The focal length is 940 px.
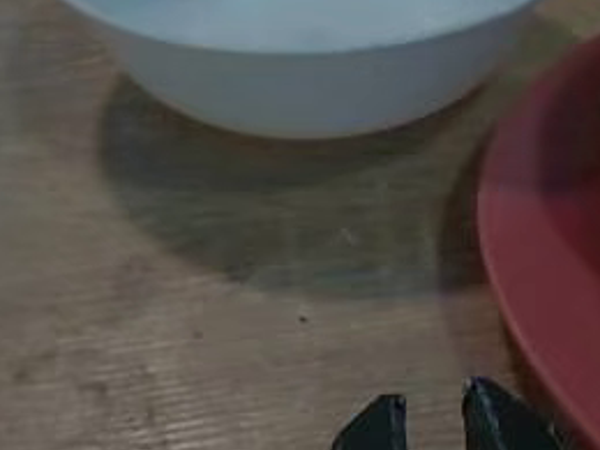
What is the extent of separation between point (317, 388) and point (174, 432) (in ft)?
0.101

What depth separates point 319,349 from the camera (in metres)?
0.206

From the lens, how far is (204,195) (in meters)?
0.250

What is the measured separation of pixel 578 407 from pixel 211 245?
101mm

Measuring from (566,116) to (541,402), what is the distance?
0.275 ft

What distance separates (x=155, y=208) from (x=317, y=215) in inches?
1.64

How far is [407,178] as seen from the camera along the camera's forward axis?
250 millimetres

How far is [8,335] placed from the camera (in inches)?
8.53

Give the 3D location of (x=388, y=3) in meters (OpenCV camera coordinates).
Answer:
(0.028, -0.068, 0.302)

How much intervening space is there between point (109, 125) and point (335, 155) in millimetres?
66

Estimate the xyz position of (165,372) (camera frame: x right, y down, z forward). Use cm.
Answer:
(-2.9, 3.2, 20.4)

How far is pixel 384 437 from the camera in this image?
9.3cm

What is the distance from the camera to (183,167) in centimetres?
26.0

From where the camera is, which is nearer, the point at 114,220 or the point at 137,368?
the point at 137,368

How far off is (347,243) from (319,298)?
0.066ft

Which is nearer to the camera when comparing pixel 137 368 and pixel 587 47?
pixel 137 368

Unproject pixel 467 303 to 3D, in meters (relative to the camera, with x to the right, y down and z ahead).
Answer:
(0.038, 0.018, 0.214)

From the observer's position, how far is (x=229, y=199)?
0.814ft

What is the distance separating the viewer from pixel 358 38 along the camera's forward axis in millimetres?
292

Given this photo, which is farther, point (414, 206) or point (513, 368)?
point (414, 206)

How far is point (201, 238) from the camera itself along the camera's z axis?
0.237 metres
